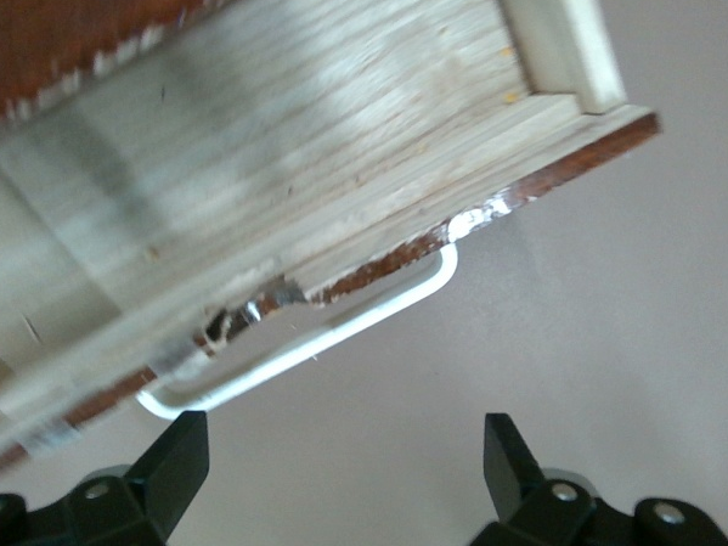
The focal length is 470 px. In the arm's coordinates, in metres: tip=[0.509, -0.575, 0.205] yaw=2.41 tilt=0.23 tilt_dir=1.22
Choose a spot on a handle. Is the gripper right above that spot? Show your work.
Handle: pixel (310, 333)
Where the gripper would land: (341, 314)
Offset right in the image ≈ -0.015 m
Offset up in the image ≈ 0.006 m (as if seen from straight overhead; perspective puts the point's pixel below the landing spot)
Image right, in the arm's axes = (cos(yaw), sin(yaw)) = (cos(2.41), sin(2.41)) = (-0.744, 0.668)
Image up, in the arm's axes = (-sin(yaw), cos(yaw)) = (-0.668, -0.744)
Move = offset right × image right + offset up × image up = -0.015 × (-0.744, 0.668) + 0.006 × (-0.668, -0.744) = (0.007, -0.014) m
Goal = tip + move = (0.509, -0.575) + (0.007, -0.014) = (0.516, -0.589) m
Distance to move = √(0.007² + (-0.014)²) = 0.016 m
Lined up (within 0.02 m)? 0.016 < 0.02, so yes
